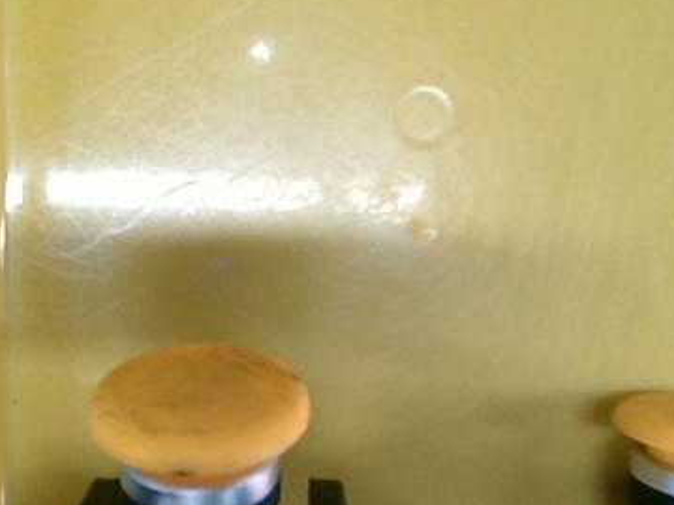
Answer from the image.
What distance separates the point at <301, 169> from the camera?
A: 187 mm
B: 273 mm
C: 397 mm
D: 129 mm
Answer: A: 187 mm
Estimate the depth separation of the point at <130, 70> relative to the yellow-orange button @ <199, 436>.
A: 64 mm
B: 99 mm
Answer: A: 64 mm
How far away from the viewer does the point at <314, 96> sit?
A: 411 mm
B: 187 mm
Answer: B: 187 mm
